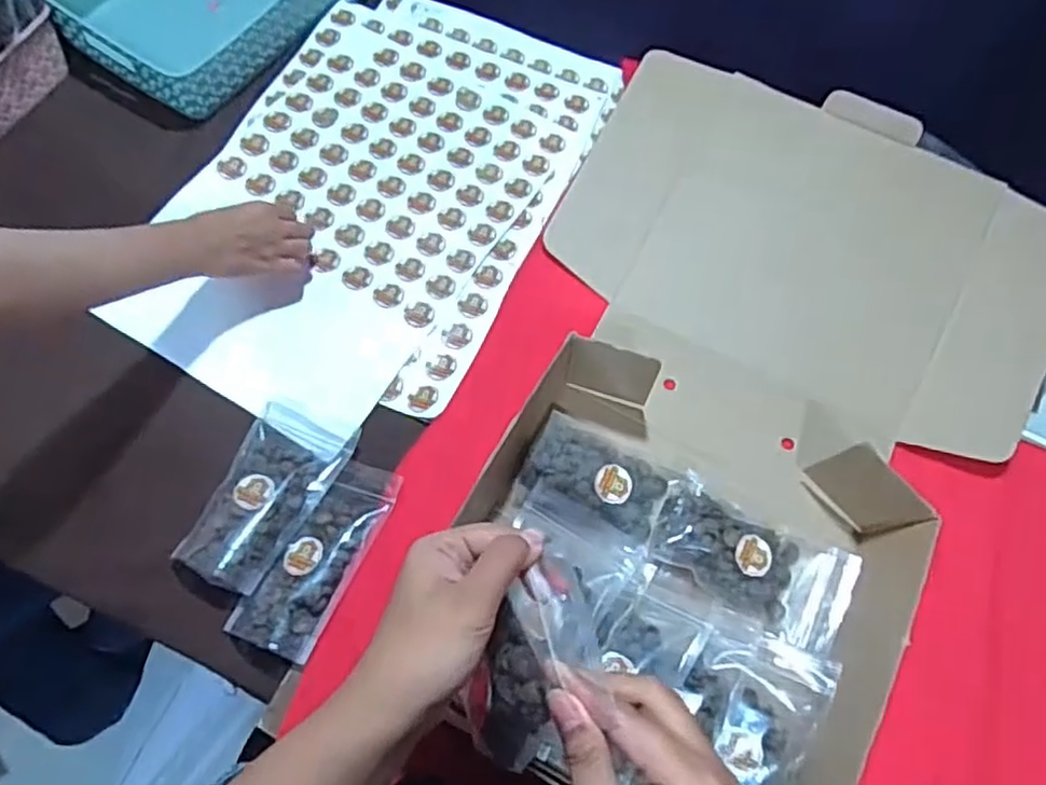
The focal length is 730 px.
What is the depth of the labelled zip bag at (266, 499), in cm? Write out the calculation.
Edges: (313, 421), (209, 584)
Real size: about 17.1 cm
Size in the image = sqrt((313 - 209)^2 + (584 - 421)^2) = 193 px
Depth = focal length * real size / size in the image = 730 * 17.1 / 193 = 64.7 cm
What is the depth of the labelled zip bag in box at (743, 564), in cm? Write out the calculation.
Edges: (656, 518), (846, 611)
Real size: about 18.1 cm
Size in the image = sqrt((846 - 656)^2 + (611 - 518)^2) = 212 px
Depth = focal length * real size / size in the image = 730 * 18.1 / 212 = 62.3 cm
